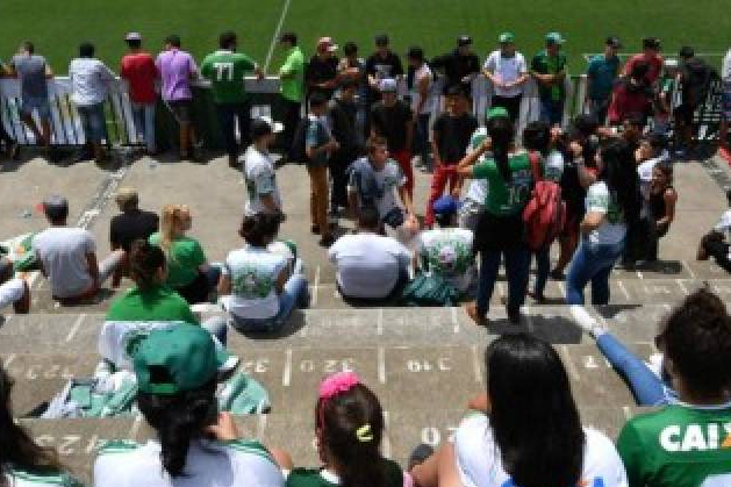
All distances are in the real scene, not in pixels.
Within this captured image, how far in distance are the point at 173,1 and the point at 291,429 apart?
57.9 ft

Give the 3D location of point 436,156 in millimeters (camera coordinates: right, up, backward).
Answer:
(852, 1045, -8652)

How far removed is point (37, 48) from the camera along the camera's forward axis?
16.0 metres

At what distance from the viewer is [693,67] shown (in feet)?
33.5

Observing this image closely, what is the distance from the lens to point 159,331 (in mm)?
2838

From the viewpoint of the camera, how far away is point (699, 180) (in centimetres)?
1008

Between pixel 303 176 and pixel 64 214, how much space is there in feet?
13.9

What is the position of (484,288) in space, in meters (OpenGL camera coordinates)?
(0.93, -0.34, -5.74)

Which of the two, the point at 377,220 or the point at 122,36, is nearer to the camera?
the point at 377,220

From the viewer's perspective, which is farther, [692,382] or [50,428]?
[50,428]

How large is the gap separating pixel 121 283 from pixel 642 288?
534 centimetres

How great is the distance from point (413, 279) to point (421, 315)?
0.89 metres

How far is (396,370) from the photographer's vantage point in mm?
4896

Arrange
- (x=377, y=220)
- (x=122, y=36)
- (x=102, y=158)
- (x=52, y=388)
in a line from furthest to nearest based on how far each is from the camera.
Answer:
1. (x=122, y=36)
2. (x=102, y=158)
3. (x=377, y=220)
4. (x=52, y=388)

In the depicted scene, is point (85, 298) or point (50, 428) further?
point (85, 298)

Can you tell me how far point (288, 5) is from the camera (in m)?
19.0

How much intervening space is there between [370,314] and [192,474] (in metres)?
3.53

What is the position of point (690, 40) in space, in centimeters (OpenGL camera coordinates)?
(749, 468, -1630)

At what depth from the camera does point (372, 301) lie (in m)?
6.70

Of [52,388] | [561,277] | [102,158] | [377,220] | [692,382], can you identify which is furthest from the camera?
[102,158]

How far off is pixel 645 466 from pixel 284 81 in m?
8.20

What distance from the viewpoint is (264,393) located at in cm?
459

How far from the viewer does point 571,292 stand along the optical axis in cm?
649
